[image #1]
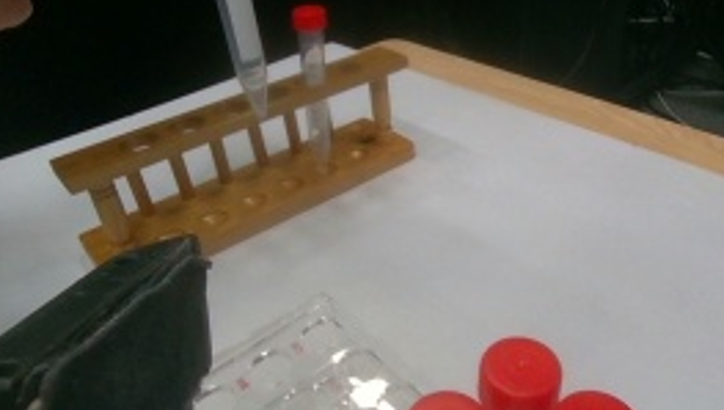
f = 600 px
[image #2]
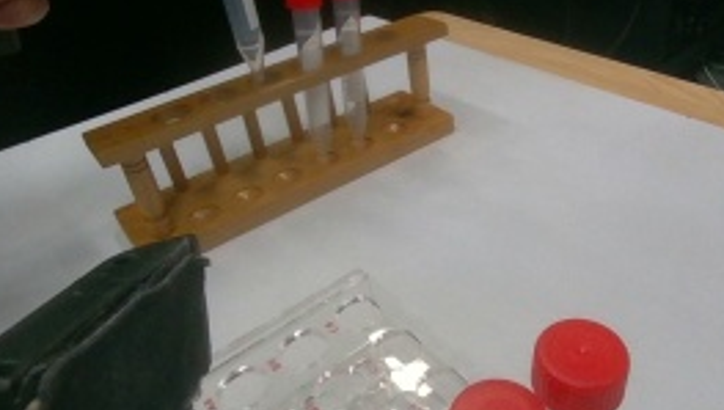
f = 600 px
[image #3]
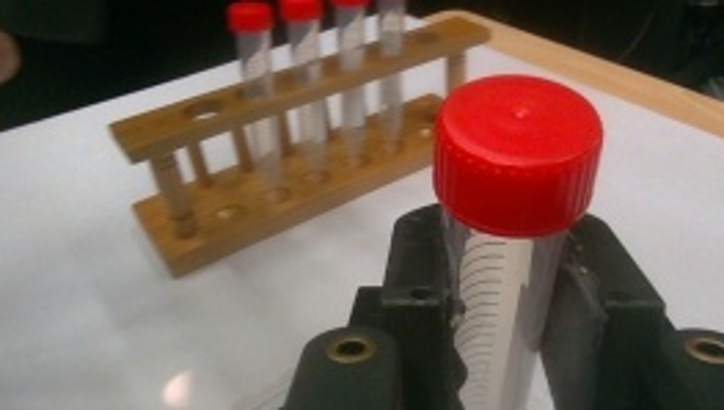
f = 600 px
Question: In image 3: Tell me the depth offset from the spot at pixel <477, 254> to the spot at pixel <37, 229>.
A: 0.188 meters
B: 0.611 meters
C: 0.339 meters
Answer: C: 0.339 meters

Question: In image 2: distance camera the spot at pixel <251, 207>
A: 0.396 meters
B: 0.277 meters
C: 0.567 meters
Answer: A: 0.396 meters

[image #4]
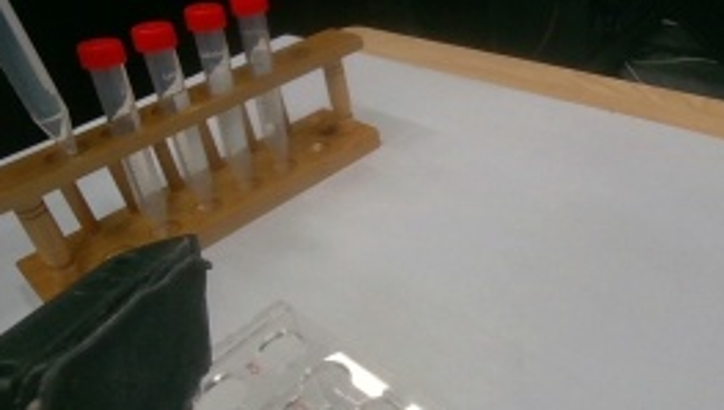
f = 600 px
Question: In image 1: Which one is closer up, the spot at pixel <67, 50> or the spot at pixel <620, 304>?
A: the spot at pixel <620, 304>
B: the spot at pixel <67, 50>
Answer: A: the spot at pixel <620, 304>

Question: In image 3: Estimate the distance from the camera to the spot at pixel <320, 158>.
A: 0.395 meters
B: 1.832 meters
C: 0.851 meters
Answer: A: 0.395 meters

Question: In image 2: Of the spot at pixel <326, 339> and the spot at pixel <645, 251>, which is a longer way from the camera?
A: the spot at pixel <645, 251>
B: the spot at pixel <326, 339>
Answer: A: the spot at pixel <645, 251>

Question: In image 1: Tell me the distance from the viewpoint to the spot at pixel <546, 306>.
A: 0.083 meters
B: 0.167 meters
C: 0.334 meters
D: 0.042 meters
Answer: C: 0.334 meters

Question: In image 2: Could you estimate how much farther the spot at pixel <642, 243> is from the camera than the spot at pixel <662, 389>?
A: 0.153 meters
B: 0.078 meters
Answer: B: 0.078 meters

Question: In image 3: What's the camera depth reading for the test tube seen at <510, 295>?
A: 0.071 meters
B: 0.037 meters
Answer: A: 0.071 meters

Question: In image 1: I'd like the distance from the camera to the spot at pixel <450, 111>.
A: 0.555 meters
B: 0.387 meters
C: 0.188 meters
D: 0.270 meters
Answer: A: 0.555 meters

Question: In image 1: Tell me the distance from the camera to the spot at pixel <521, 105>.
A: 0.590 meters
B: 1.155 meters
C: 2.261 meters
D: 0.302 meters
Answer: A: 0.590 meters

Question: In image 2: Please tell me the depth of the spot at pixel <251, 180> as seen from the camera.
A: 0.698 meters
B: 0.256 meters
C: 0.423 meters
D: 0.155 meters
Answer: C: 0.423 meters

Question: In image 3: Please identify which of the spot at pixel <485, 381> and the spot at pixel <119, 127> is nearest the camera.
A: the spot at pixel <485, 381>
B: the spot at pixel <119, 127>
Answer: A: the spot at pixel <485, 381>

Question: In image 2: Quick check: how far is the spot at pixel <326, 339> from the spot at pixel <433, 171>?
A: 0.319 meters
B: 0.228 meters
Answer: B: 0.228 meters

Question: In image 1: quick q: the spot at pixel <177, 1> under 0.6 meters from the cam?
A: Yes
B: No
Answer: B: No

